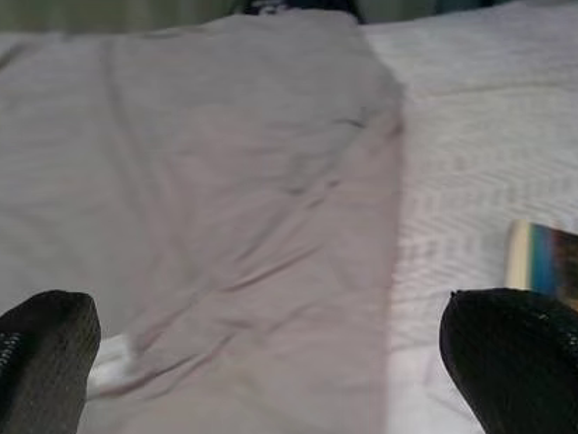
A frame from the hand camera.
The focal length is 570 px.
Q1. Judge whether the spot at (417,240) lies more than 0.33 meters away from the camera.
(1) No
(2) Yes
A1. 2

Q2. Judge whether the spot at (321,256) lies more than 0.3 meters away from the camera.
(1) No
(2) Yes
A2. 2

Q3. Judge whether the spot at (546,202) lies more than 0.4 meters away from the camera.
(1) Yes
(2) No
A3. 1

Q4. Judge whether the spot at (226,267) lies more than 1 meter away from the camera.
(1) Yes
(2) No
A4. 2

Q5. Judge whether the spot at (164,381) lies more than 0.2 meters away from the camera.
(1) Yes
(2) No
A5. 1

